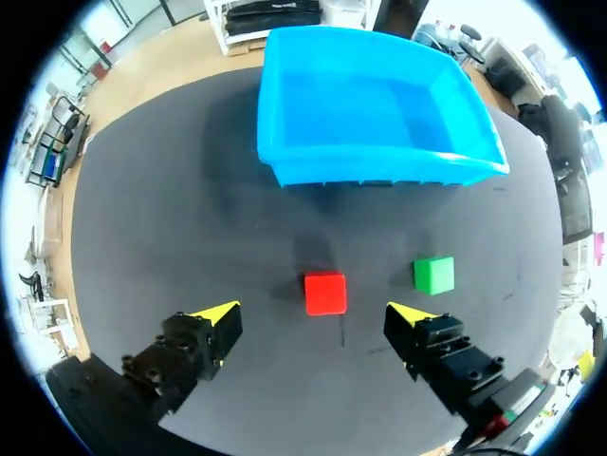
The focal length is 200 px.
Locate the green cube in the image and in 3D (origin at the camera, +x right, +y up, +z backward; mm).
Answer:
(433, 275), at (104, -36, -145)

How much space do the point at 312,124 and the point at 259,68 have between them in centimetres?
13.3

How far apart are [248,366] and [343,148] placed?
8.13 inches

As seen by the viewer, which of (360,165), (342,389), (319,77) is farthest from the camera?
(319,77)

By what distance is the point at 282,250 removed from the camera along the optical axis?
0.568 feet

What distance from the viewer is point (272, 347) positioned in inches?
6.44

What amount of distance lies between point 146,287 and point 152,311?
2.8cm

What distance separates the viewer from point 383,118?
0.604 feet

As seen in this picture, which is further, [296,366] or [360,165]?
[296,366]

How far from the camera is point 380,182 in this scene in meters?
0.18

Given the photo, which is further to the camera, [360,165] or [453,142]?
[453,142]

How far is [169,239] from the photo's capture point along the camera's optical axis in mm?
170

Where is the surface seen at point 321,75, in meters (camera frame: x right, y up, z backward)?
(0.010, 0.185, -0.183)

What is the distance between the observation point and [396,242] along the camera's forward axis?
0.18 m

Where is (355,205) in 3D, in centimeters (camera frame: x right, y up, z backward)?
(3.9, 2.4, -17.8)

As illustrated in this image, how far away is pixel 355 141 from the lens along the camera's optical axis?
17.9 cm

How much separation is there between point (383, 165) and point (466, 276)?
164 mm

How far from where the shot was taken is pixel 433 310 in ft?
0.56
